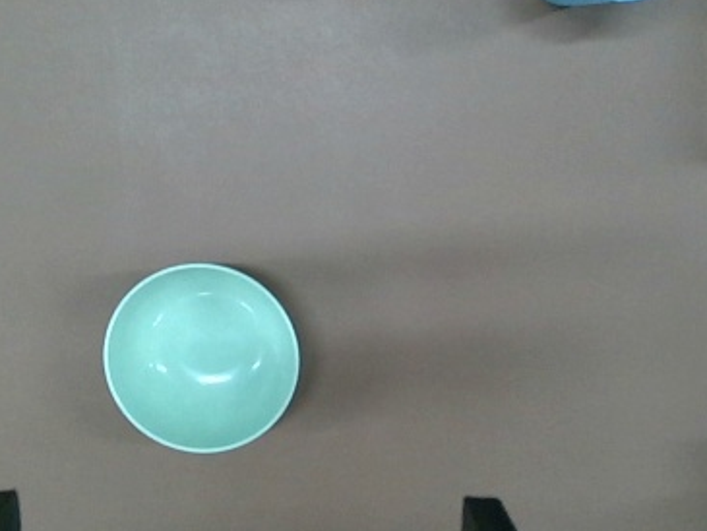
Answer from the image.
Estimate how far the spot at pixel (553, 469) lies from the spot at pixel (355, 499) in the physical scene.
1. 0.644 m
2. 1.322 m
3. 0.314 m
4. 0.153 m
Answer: 4. 0.153 m
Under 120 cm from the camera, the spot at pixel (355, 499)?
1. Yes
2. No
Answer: 1. Yes
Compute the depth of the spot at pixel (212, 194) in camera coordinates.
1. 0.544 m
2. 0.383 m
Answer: 1. 0.544 m
